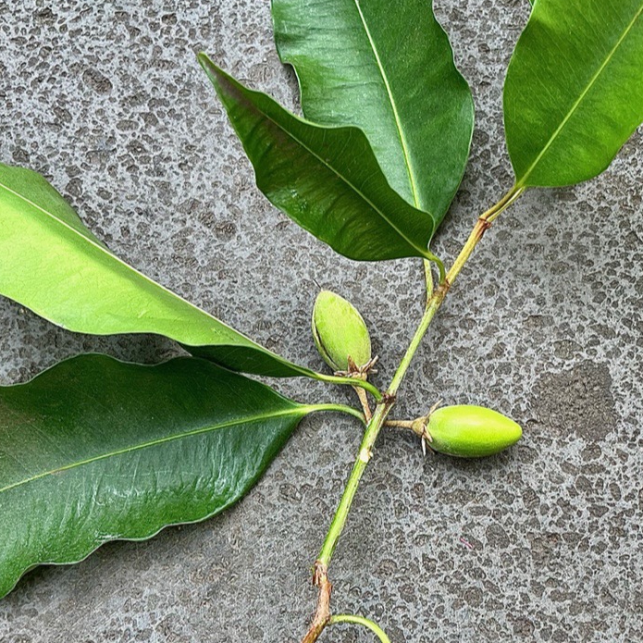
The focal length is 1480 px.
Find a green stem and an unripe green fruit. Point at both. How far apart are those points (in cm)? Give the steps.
Green stem: pixel (399, 377), depth ~ 31.8 cm
Unripe green fruit: pixel (467, 431), depth ~ 31.1 cm
Gap across the image ~ 1.8 cm
Depth gap = 31.8 - 31.1 = 0.7 cm
Straight-line distance = sqrt(gap across the image**2 + depth gap**2) = sqrt(1.8**2 + 0.7**2) = 1.9 cm
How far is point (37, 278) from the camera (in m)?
0.29
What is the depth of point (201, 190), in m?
0.33
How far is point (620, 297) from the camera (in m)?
0.33
